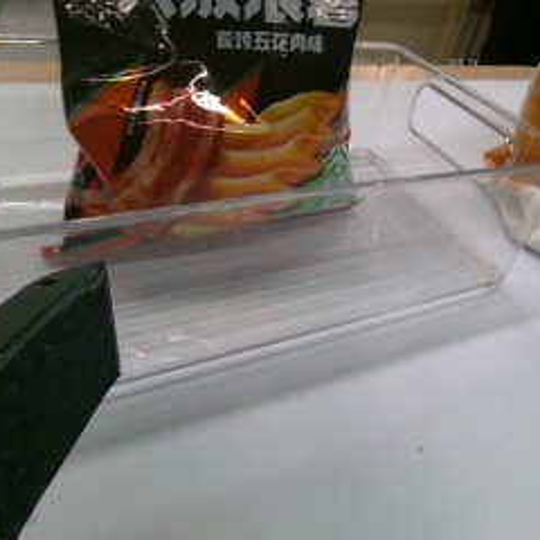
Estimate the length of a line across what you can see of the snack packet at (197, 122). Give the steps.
Actual span ≈ 12.9 cm
Edges: (68, 122), (347, 122)
Span in pixels = 347 - 68 = 279 px
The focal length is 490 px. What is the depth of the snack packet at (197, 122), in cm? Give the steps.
Distance = focal length × actual span / span in pixels = 490 × 12.9 / 279 = 22.7 cm
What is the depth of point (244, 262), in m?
0.26
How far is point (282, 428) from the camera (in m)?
0.19
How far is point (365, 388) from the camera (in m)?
0.21
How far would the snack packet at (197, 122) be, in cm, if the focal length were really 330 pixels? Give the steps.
Distance = focal length × actual span / span in pixels = 330 × 12.9 / 279 = 15.3 cm
